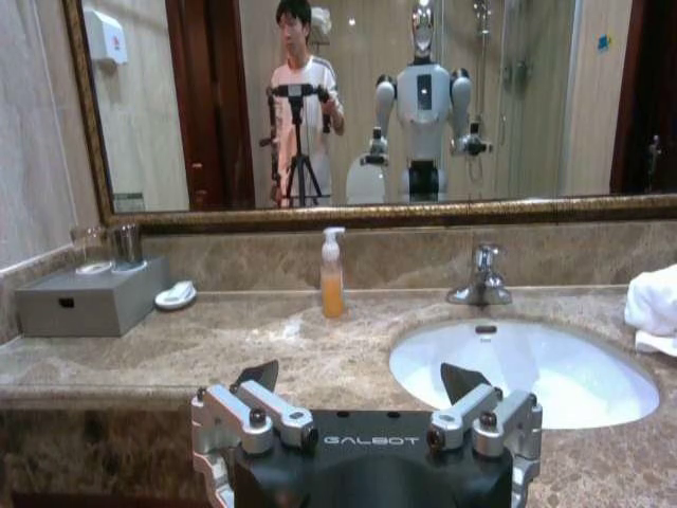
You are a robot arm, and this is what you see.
**Question:** Which is nearer to the camera, would you say: point (288,66) or point (354,324)?
**Answer:** Point (354,324) is nearer.

**Question:** Which is nearer to the camera, would you say: point (577,440) or point (545,96)?
**Answer:** Point (577,440) is nearer.

**Question:** Depth to point (44,98), please. Give it in cm.
**Answer:** 94.3 cm, roughly.

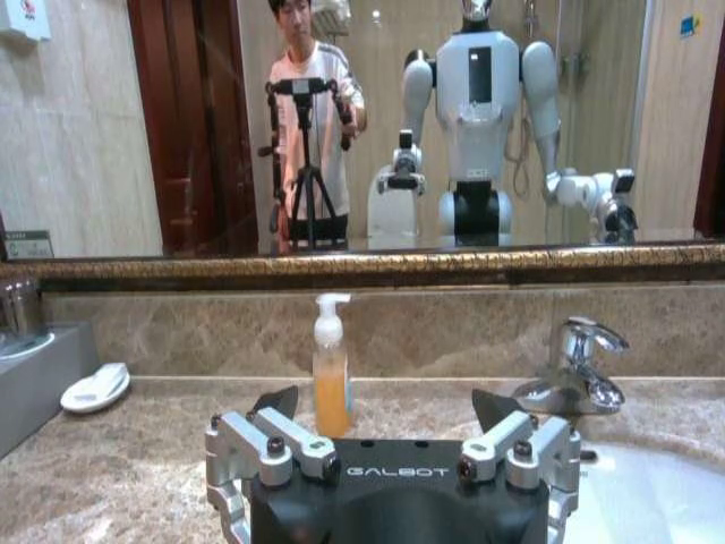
**Question:** Which is nearer to the camera, would you say: point (121,425) or point (119,209)?
**Answer:** Point (121,425) is nearer.

**Question:** Which is nearer to the camera, would you say: point (480,323) or point (130,196)?
**Answer:** Point (480,323) is nearer.

**Question:** Depth to point (18,493), please. Give it in cm.
**Answer:** 50.9 cm, roughly.

